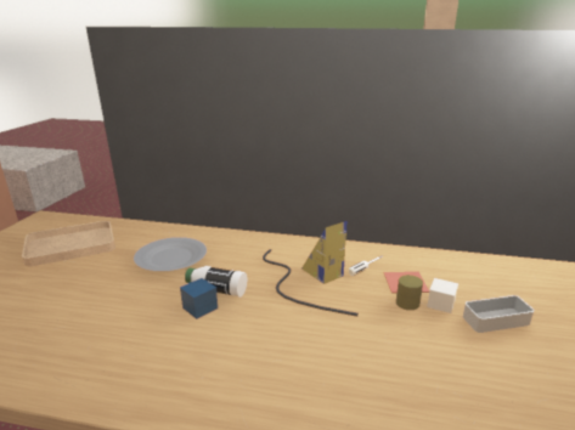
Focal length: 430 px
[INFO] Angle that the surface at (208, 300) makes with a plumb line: 0 deg
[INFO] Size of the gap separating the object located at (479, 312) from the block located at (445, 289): 2 cm
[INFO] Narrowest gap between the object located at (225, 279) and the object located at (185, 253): 4 cm
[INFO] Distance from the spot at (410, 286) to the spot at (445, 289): 7 cm
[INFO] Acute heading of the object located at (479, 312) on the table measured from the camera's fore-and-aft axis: 79 deg
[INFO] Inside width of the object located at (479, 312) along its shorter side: 5 cm
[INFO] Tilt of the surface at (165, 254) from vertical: 88 deg
